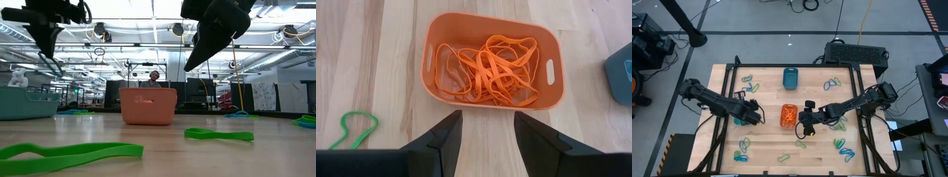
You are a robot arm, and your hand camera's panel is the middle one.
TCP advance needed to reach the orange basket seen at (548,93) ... 8 cm
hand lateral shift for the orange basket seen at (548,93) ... 8 cm right
